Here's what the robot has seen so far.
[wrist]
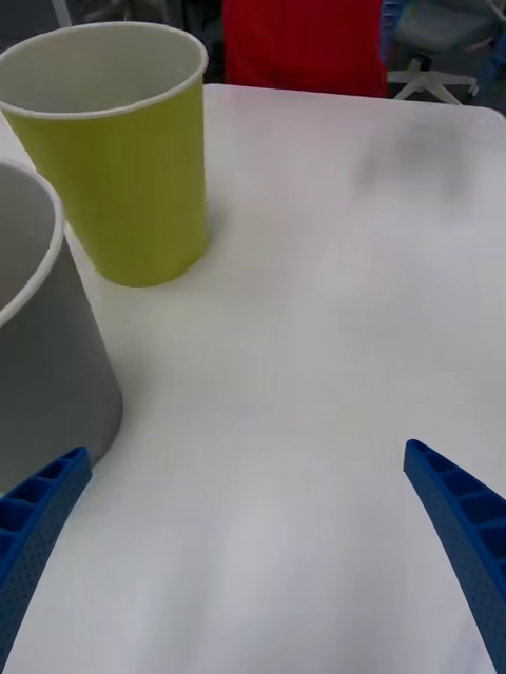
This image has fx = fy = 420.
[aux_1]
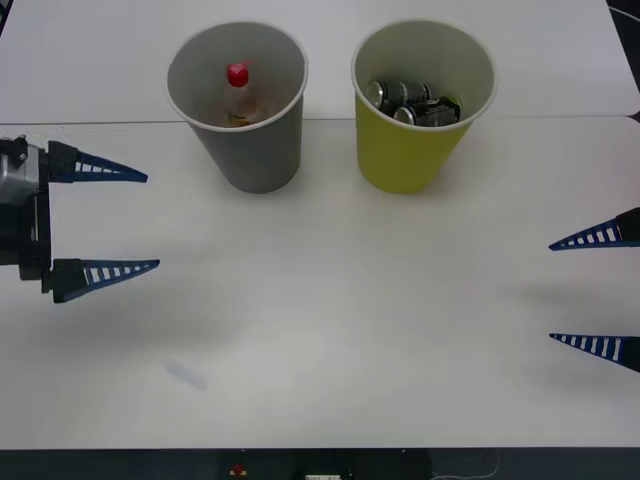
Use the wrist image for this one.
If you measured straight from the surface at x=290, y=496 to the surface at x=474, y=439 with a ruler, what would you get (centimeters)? 19 centimeters.
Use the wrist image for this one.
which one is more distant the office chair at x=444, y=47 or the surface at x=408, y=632 The office chair at x=444, y=47.
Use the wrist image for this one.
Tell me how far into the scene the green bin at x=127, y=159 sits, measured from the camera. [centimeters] 37 centimeters.
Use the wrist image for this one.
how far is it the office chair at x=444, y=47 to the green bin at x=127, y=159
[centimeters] 194 centimeters.
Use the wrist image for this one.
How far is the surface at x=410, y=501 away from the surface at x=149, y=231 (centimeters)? 38 centimeters.
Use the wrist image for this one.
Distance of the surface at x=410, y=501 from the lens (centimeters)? 36 centimeters.
